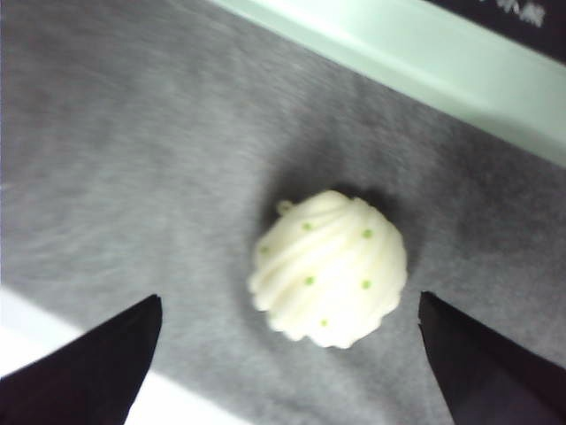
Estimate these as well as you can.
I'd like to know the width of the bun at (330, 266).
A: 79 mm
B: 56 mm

B

